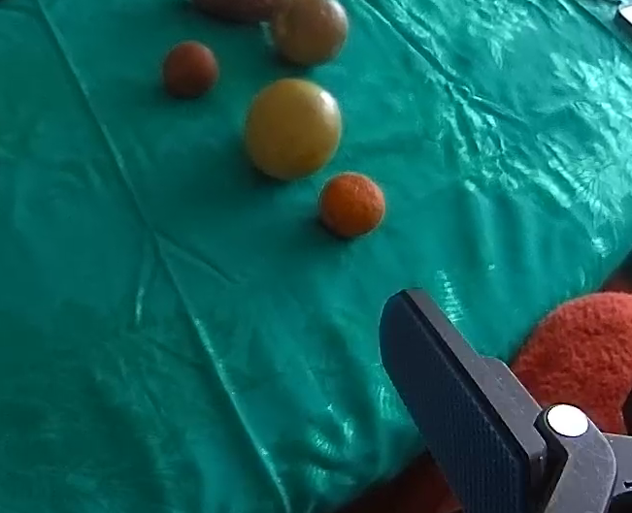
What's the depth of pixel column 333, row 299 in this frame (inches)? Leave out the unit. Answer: 11.1
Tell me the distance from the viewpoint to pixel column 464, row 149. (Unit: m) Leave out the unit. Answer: 0.362
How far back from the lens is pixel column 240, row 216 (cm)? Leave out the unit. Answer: 29.3
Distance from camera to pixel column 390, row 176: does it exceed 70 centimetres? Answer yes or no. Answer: No.
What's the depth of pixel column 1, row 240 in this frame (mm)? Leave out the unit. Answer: 248
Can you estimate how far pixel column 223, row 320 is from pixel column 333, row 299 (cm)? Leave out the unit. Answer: 5.3
